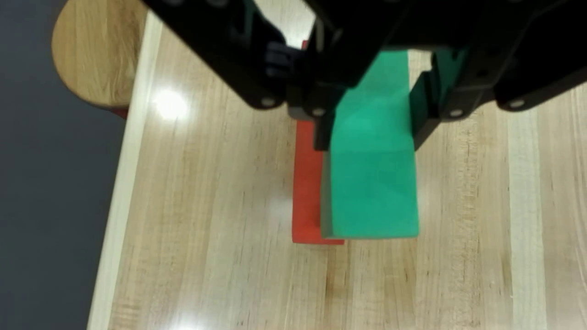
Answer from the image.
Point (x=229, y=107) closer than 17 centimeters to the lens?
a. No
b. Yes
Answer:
a.
